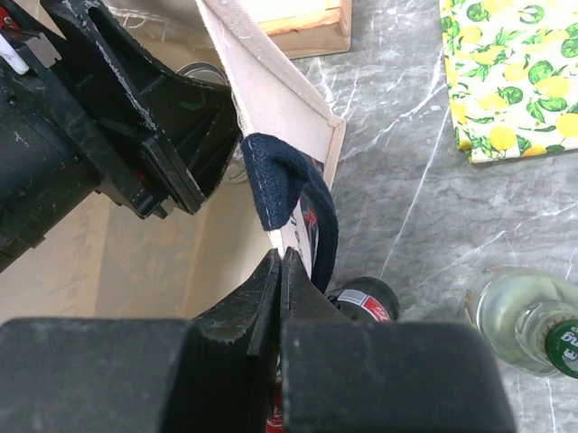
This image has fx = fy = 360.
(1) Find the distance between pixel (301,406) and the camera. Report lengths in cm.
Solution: approximately 2.9 centimetres
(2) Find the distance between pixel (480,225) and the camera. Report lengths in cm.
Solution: approximately 32.8 centimetres
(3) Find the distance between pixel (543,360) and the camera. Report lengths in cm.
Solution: approximately 17.4 centimetres
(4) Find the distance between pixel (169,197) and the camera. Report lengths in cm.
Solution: approximately 17.3 centimetres
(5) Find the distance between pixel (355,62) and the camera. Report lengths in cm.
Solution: approximately 37.9 centimetres
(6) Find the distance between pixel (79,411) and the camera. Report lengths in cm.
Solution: approximately 2.9 centimetres
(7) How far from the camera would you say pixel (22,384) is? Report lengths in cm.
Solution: approximately 3.1 centimetres
